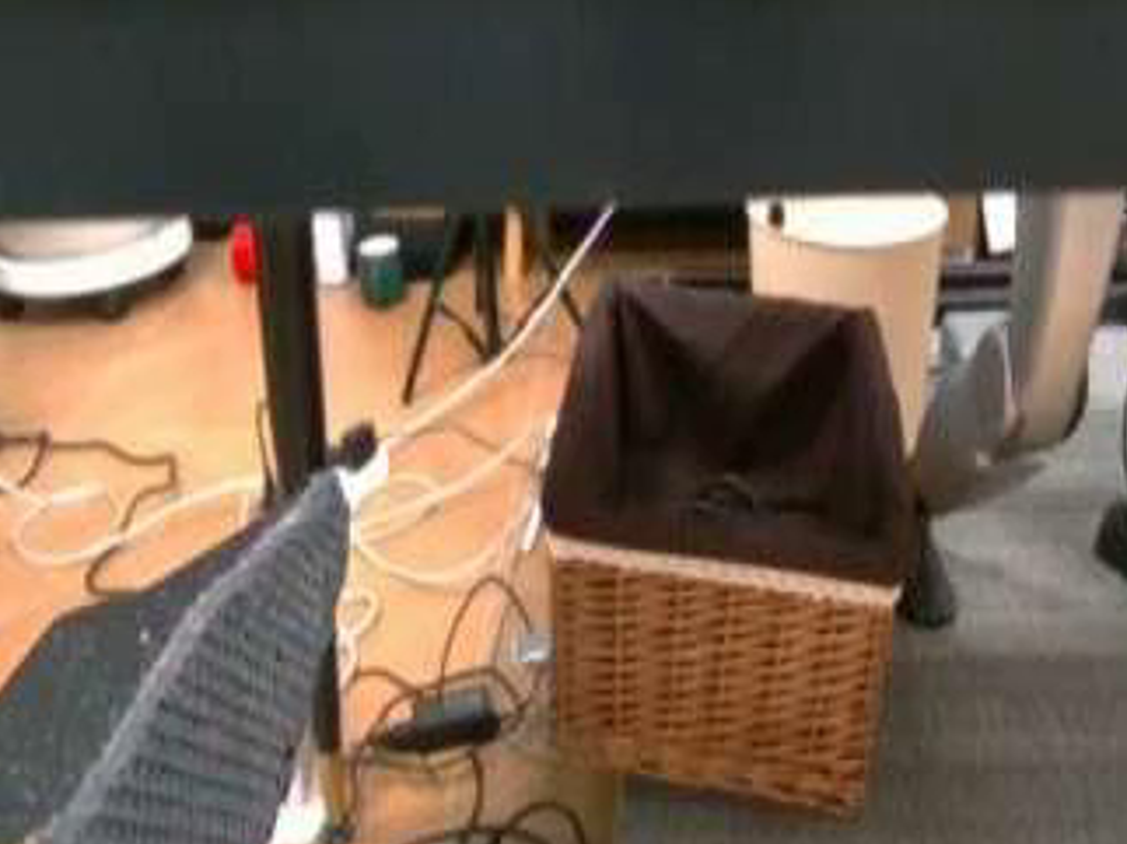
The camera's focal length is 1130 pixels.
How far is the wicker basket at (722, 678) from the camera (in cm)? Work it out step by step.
True span ~ 28.4 cm
Edges: (558, 653), (880, 703)
Span in the image = sqrt((880 - 558)**2 + (703 - 653)**2) = 326 px
Depth = focal length * true span / span in the image = 1130 * 28.4 / 326 = 98.4 cm
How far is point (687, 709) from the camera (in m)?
1.006
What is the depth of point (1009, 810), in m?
1.034
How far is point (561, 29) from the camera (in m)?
0.164
